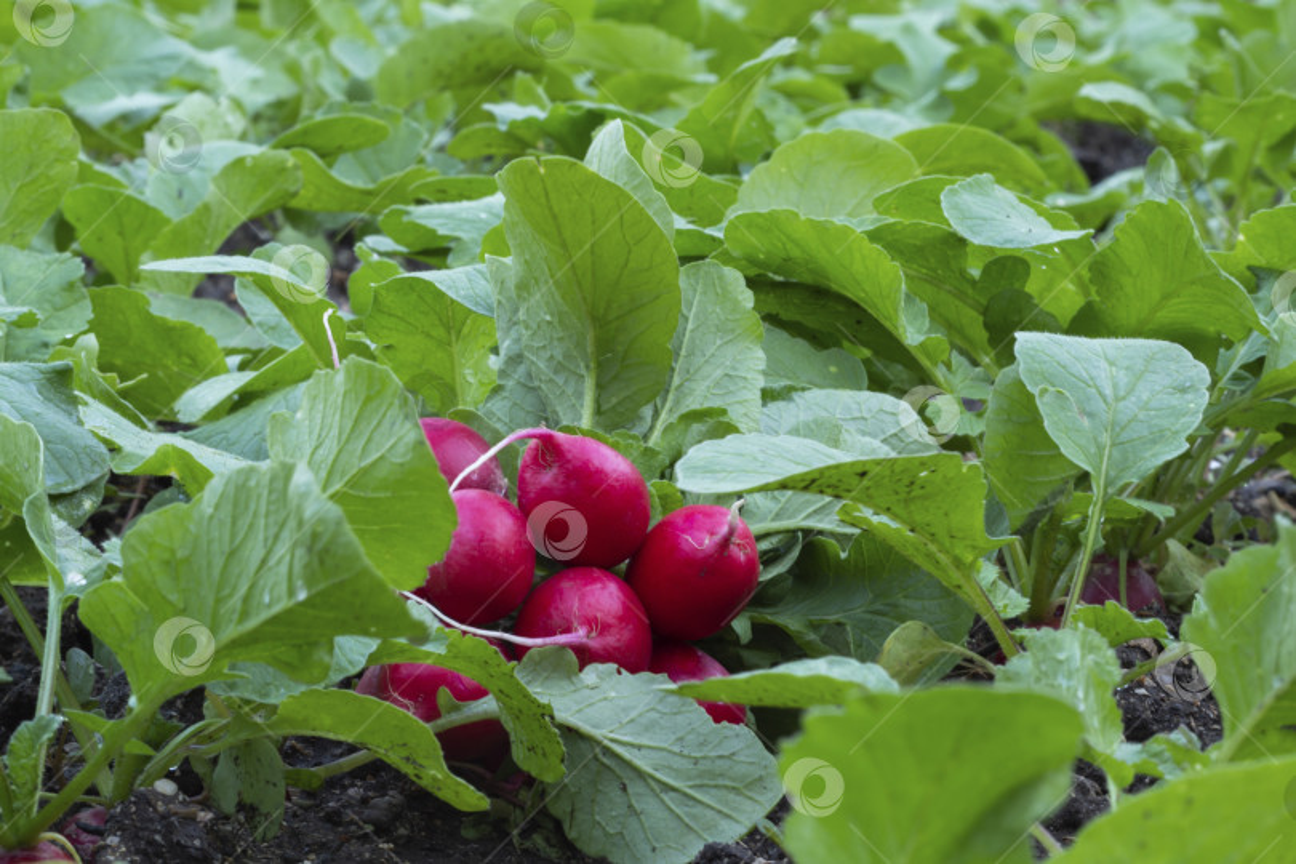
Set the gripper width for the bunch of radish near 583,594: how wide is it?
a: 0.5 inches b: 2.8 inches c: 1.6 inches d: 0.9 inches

b

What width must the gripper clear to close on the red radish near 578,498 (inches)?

1.0 inches

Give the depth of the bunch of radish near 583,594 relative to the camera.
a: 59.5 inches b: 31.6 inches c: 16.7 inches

c

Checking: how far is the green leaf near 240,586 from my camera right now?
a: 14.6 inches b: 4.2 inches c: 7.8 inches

a

